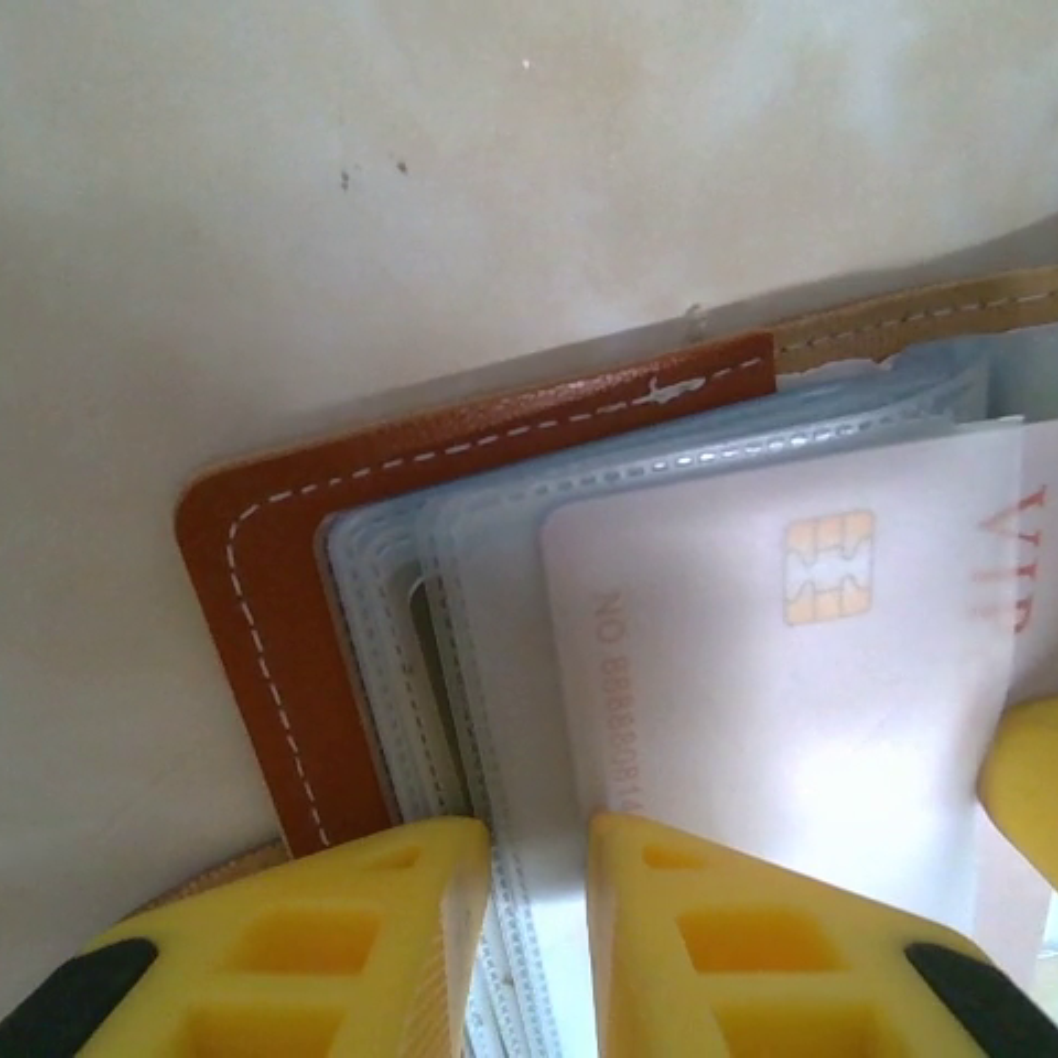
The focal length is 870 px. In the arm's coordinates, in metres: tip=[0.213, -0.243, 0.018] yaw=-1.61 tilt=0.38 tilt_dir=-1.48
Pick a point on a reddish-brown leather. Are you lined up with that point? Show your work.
Reddish-brown leather: pixel (250, 519)
Going straight down, the gripper lands at: (528, 852)
Offset right in the picture ≈ -0.024 m
Offset up in the picture ≈ 0.041 m
Picture right, in the arm's axes = (cos(yaw), sin(yaw)) = (cos(-1.61), sin(-1.61)) = (-0.039, -0.999)
Picture up, in the arm's axes = (-sin(yaw), cos(yaw)) = (0.999, -0.039)
Move = offset right * picture right + offset up * picture up = -0.024 * (-0.039, -0.999) + 0.041 * (0.999, -0.039) = (0.042, 0.022) m
Target = tip + move = (0.213, -0.243) + (0.042, 0.022) = (0.255, -0.221) m
Length of the move = sqrt(0.042^2 + 0.022^2) = 0.047 m
Lined up (within 0.02 m)? 0.047 >= 0.02, so no
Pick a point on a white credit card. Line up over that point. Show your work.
White credit card: pixel (792, 651)
Going straight down, the gripper lands at: (528, 852)
Offset right in the picture ≈ 0.025 m
Offset up in the picture ≈ 0.025 m
Picture right, in the arm's axes = (cos(yaw), sin(yaw)) = (cos(-1.61), sin(-1.61)) = (-0.039, -0.999)
Picture up, in the arm's axes = (-sin(yaw), cos(yaw)) = (0.999, -0.039)
Move = offset right * picture right + offset up * picture up = 0.025 * (-0.039, -0.999) + 0.025 * (0.999, -0.039) = (0.024, -0.026) m
Target = tip + move = (0.213, -0.243) + (0.024, -0.026) = (0.237, -0.269) m
Length of the move = sqrt(0.024^2 + (-0.026)^2) = 0.035 m
Lined up before the move (within 0.02 m)? 0.035 >= 0.02, so no
